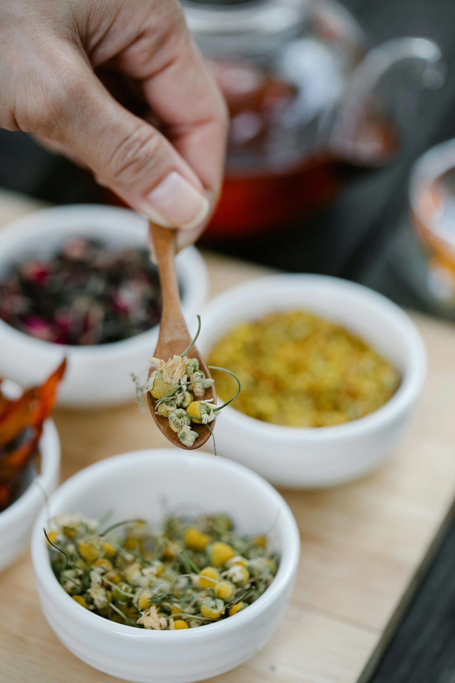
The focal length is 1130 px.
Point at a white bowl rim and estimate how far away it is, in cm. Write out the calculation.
Position in the image: (181, 634)
Edges: (31, 550), (299, 546)
Span in pixels = sqrt((299 - 31)^2 + (550 - 546)^2) = 268 px
True span ≈ 9.4 cm
Distance = focal length * true span / span in pixels = 1130 * 9.4 / 268 = 39.6 cm
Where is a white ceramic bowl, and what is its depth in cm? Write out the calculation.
Position in the image: (318, 442)
Edges: (316, 485), (320, 277)
Span in pixels = sqrt((320 - 316)^2 + (485 - 277)^2) = 208 px
True span ≈ 8.5 cm
Distance = focal length * true span / span in pixels = 1130 * 8.5 / 208 = 46.2 cm
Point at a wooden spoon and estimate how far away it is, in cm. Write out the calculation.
Position in the image: (173, 329)
Edges: (159, 227), (190, 450)
Span in pixels = sqrt((190 - 159)^2 + (450 - 227)^2) = 225 px
True span ≈ 8.1 cm
Distance = focal length * true span / span in pixels = 1130 * 8.1 / 225 = 40.7 cm
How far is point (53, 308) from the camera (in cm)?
52.0
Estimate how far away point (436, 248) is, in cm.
56.8
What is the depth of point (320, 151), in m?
0.58
